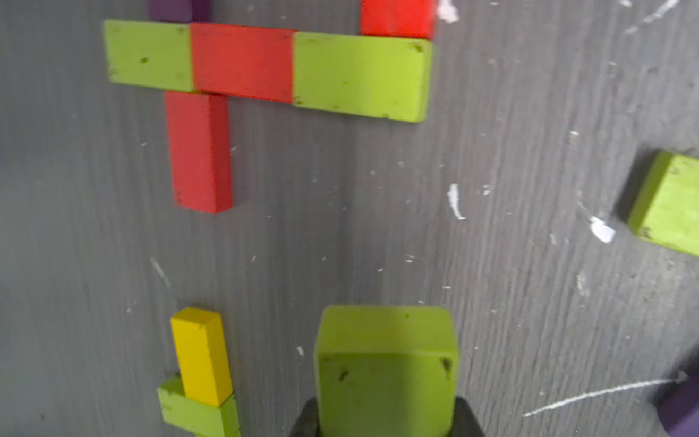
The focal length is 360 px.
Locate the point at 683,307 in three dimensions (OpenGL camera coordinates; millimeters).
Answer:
(135, -34, -132)

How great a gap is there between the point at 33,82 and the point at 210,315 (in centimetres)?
19.4

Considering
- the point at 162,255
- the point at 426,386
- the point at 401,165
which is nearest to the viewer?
the point at 426,386

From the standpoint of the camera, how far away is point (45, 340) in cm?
36.0

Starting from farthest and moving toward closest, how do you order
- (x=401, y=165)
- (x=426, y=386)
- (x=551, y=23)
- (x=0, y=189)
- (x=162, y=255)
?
1. (x=0, y=189)
2. (x=162, y=255)
3. (x=401, y=165)
4. (x=551, y=23)
5. (x=426, y=386)

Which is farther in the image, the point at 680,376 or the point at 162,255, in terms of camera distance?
the point at 162,255

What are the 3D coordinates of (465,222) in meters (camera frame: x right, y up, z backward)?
(0.054, -0.002, -0.162)

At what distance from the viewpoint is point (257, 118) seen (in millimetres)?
195

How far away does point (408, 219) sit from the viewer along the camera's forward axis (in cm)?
17.3

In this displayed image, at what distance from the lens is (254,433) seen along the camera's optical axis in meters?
0.269

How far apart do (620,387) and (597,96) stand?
12.0 cm

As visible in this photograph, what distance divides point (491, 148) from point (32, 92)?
311mm

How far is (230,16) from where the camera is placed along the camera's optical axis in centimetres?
18.5

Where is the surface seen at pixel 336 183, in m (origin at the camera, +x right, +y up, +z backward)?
(-0.006, 0.017, -0.185)

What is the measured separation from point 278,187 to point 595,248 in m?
0.156

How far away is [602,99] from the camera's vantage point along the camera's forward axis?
12.8cm

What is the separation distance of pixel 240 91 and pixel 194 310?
151 mm

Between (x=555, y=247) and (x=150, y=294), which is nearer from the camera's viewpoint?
(x=555, y=247)

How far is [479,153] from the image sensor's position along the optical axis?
0.152 metres

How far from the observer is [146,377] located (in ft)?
1.007

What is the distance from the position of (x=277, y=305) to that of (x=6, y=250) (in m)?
0.288

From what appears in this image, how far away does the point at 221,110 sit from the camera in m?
0.197

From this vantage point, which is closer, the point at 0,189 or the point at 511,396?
the point at 511,396
